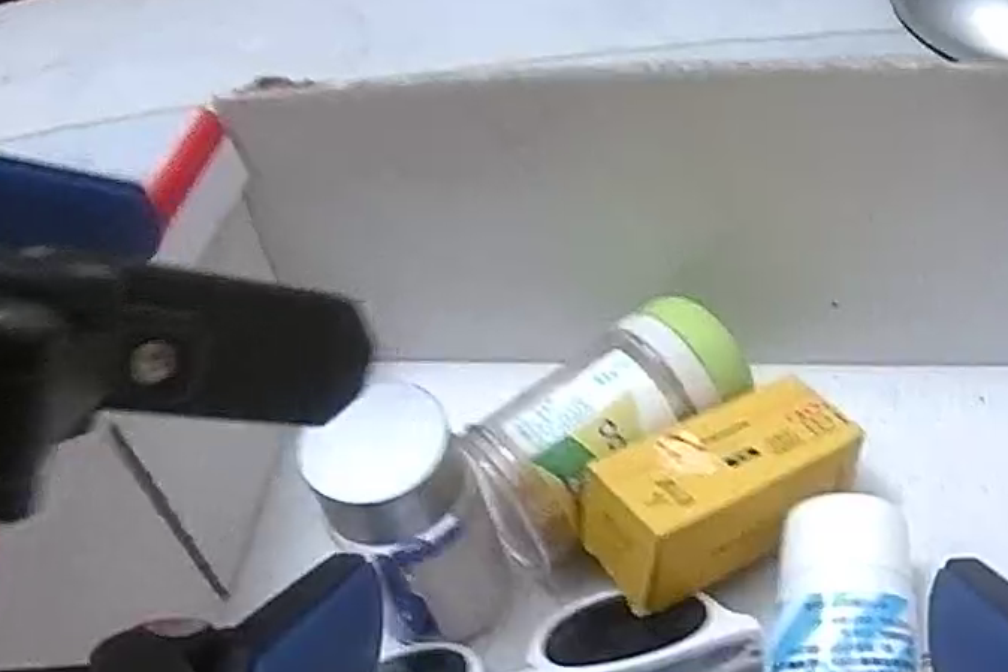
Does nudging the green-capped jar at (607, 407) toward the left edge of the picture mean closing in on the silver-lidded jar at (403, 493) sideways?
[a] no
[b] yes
[b] yes
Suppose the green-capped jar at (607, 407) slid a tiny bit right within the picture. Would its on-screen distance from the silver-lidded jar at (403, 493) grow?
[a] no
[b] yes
[b] yes
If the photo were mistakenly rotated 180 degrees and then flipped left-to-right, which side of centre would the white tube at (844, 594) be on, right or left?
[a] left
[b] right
[b] right
